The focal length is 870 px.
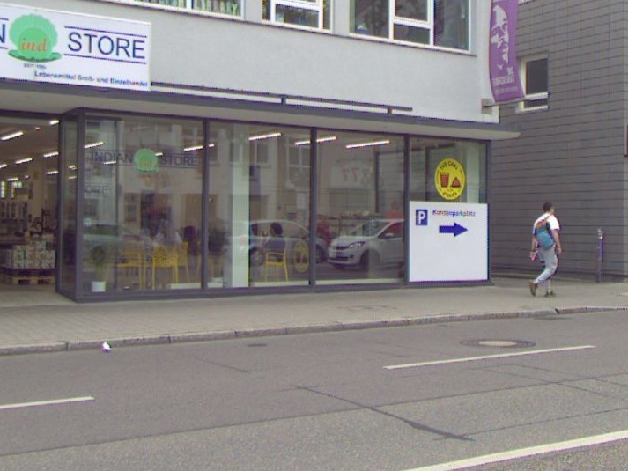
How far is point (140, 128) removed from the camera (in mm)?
16190

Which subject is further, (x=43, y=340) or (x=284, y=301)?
(x=284, y=301)

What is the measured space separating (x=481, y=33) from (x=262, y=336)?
10006 millimetres

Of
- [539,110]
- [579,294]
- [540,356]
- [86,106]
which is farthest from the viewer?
[539,110]

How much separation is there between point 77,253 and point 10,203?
21.1 metres

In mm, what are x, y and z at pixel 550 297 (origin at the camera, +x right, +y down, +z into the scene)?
(3932, 984, 14688)

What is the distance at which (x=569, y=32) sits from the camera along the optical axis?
21.2 metres

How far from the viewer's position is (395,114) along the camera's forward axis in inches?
606

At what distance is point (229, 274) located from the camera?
1542cm

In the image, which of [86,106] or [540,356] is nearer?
[540,356]

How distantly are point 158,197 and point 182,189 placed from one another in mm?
1736

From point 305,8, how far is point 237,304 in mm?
6270

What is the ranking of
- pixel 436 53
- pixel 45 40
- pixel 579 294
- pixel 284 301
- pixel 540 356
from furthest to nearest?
pixel 436 53
pixel 579 294
pixel 284 301
pixel 45 40
pixel 540 356

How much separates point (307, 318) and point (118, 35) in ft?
16.1

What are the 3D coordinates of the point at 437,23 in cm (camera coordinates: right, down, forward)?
(266, -444, 1883)

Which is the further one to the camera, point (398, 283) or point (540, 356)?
point (398, 283)

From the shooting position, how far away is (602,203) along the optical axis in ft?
67.2

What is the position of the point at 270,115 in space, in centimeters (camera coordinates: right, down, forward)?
(-80, -206, 1548)

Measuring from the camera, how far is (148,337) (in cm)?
1034

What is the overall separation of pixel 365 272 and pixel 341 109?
143 inches

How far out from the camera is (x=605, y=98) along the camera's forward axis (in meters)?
20.3

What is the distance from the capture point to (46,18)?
39.5ft

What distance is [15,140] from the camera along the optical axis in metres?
21.6
